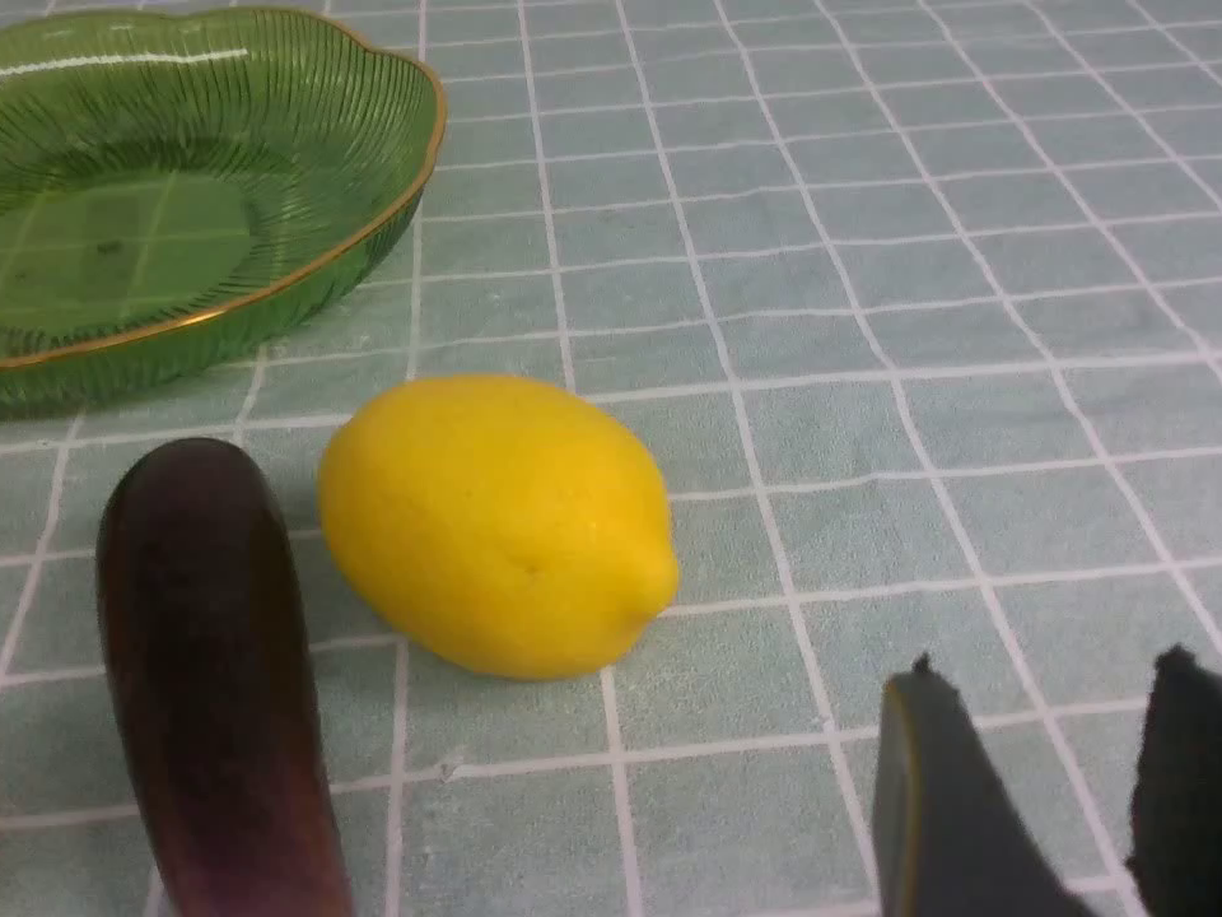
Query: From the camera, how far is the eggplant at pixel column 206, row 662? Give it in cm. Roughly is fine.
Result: The camera is 22 centimeters from the eggplant at pixel column 206, row 662.
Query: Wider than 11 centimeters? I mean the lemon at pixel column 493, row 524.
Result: Nope
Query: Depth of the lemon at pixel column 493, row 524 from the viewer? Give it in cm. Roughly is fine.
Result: It's 24 centimeters away.
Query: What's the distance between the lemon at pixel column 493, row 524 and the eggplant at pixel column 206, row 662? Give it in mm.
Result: Looks like 61 millimeters.
